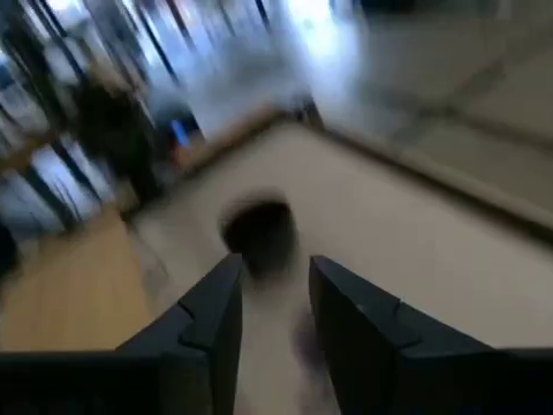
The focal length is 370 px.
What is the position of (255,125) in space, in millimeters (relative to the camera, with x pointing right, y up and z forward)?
(-52, 197, 894)

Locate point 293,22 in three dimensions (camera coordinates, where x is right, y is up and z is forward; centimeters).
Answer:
(17.4, 200.1, 405.8)

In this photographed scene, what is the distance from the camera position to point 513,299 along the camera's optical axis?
0.435 meters

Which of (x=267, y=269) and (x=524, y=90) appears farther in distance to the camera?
(x=524, y=90)

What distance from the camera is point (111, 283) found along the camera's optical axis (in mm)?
449

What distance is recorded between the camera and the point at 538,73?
7.164ft

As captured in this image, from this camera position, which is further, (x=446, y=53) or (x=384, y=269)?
(x=446, y=53)

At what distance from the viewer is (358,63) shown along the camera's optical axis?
300.0 cm

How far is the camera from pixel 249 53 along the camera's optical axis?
396.0cm

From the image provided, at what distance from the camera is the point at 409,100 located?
2407 millimetres

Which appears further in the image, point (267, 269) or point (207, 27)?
point (207, 27)

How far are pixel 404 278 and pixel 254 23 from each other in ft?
13.125

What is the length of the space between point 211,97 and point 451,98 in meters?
2.063

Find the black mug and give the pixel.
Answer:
(260,235)

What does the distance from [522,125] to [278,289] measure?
1905 mm

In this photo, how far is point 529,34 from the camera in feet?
8.200

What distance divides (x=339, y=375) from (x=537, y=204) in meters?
1.794

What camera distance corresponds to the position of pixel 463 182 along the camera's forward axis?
567 millimetres
